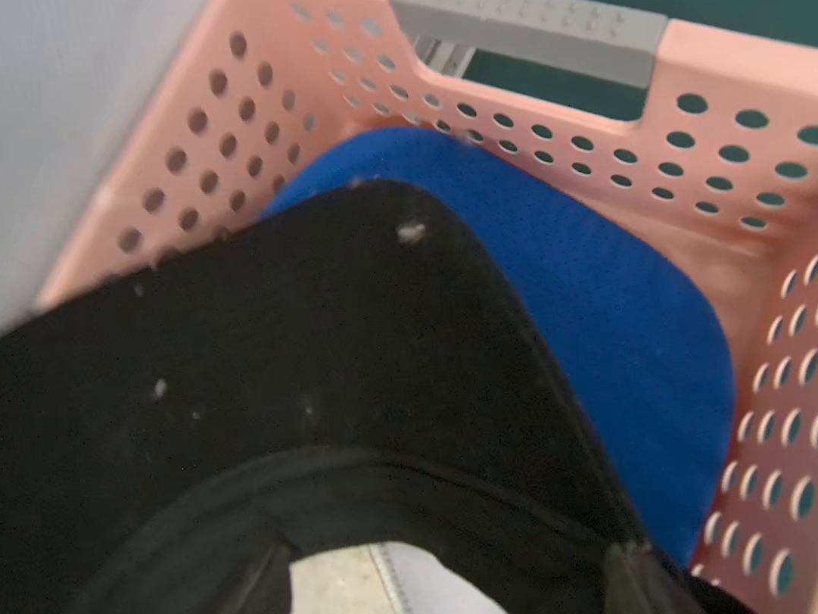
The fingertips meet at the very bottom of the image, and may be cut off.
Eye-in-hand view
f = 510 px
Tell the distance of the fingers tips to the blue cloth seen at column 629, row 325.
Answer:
108 millimetres
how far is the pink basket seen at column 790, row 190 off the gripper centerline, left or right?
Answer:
99 millimetres to the right
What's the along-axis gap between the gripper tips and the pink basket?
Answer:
80 millimetres
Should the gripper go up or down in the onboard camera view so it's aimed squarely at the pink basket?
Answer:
Up
